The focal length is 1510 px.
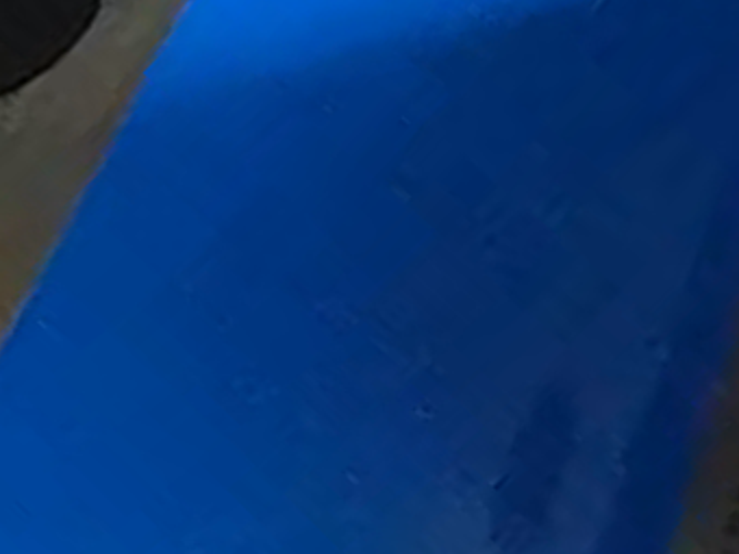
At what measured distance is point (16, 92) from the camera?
47.6cm

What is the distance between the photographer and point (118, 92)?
0.476 metres

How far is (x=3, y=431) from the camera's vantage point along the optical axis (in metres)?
0.431

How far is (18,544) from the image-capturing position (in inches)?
17.16

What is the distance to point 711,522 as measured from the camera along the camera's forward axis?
0.396 metres

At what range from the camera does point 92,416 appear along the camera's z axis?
0.459 metres
